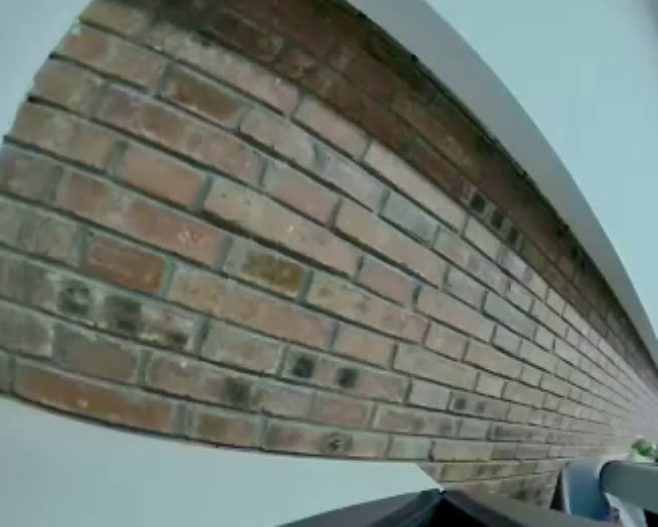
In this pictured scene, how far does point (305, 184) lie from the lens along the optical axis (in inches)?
18.70

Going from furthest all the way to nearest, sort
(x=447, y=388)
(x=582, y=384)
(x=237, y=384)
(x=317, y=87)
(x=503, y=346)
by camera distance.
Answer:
(x=582, y=384), (x=503, y=346), (x=447, y=388), (x=317, y=87), (x=237, y=384)

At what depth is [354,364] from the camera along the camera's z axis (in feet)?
1.619

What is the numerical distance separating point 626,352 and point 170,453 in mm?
1803

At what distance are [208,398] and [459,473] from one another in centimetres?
59.4

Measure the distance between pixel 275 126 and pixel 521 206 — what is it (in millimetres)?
555

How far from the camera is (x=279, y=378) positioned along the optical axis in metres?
0.452

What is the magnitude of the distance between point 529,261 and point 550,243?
111mm

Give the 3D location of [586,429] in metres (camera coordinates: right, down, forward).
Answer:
(1.063, 0.674, 0.847)

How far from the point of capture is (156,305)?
403 millimetres

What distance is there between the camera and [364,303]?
503mm

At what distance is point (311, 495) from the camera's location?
1.132ft

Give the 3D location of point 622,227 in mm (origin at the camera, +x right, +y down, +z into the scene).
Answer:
(773, -156, 603)

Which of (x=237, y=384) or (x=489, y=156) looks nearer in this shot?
(x=237, y=384)

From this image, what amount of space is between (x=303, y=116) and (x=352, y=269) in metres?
0.243

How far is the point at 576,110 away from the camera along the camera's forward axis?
0.496 metres

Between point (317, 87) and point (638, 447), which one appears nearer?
point (317, 87)

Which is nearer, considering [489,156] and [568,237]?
[489,156]

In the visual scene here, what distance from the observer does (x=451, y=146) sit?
1.856ft

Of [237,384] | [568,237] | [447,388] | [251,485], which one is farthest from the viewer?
[568,237]

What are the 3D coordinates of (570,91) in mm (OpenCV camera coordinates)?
(444, -390, 486)

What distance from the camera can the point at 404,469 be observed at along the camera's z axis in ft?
1.599

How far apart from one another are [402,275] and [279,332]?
0.743ft
